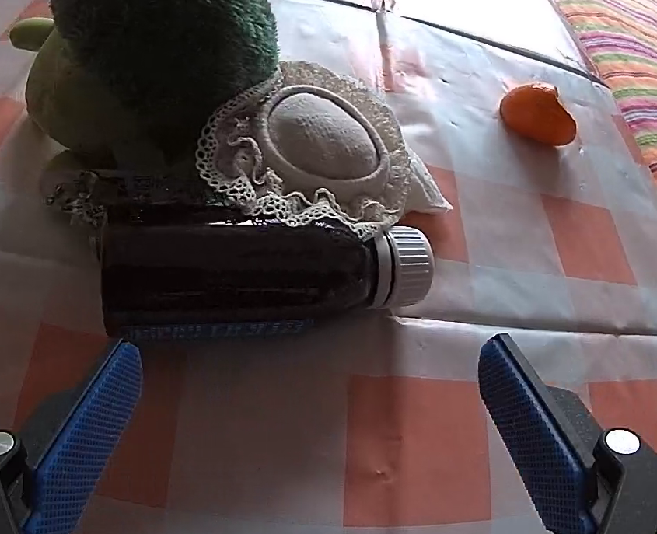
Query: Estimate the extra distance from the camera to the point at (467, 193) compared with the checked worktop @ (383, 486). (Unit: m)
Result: About 0.084 metres.
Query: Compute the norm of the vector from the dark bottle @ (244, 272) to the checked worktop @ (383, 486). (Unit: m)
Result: About 0.087 metres.
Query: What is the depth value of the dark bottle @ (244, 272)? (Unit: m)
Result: About 0.140 metres.
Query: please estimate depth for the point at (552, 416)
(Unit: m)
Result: About 0.086 metres.
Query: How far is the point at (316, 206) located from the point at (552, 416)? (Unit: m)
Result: About 0.097 metres.
